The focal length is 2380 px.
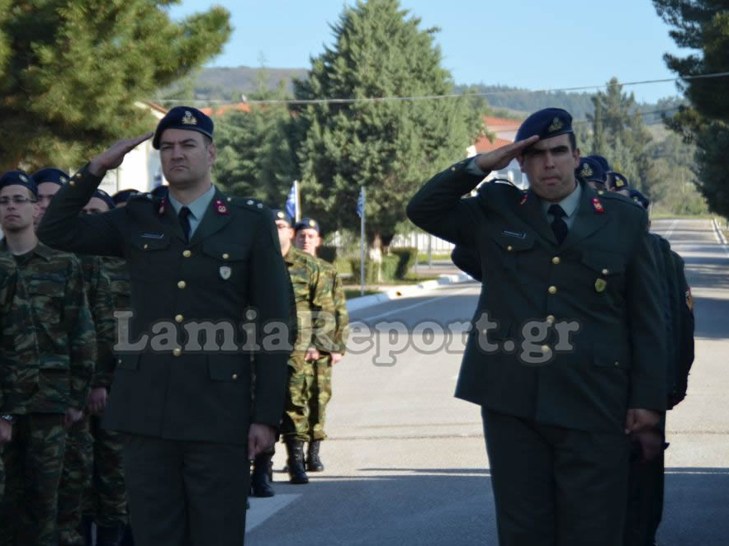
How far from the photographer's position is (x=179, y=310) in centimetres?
909

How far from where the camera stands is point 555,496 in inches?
346

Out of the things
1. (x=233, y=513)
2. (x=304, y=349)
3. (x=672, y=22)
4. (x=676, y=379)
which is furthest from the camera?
(x=672, y=22)

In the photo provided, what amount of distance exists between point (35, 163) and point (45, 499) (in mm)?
26710

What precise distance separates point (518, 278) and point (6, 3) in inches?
1079

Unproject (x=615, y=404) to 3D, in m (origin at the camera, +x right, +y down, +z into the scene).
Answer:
(0.94, 0.49, 8.88)

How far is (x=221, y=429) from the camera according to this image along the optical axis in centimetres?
897

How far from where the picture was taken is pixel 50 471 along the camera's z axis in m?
12.2

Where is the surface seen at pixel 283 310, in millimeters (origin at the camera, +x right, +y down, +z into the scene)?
(-313, 145, 9198)

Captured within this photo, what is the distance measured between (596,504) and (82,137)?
30.2 m

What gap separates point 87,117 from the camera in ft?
123

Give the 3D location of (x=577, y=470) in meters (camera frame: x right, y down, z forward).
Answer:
(0.78, 0.72, 8.68)

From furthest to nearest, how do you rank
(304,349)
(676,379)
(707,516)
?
(304,349) → (707,516) → (676,379)

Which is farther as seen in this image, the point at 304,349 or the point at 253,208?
the point at 304,349

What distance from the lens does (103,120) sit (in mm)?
37549

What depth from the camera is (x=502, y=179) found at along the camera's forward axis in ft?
31.2

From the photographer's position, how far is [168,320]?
9.12 meters

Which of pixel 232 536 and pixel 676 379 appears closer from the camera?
pixel 232 536

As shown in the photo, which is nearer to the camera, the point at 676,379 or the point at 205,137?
the point at 205,137

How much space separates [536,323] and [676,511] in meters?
6.96

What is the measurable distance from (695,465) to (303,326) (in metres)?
3.33

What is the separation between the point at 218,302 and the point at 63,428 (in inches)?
145

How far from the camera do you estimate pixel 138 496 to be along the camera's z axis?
29.1 ft
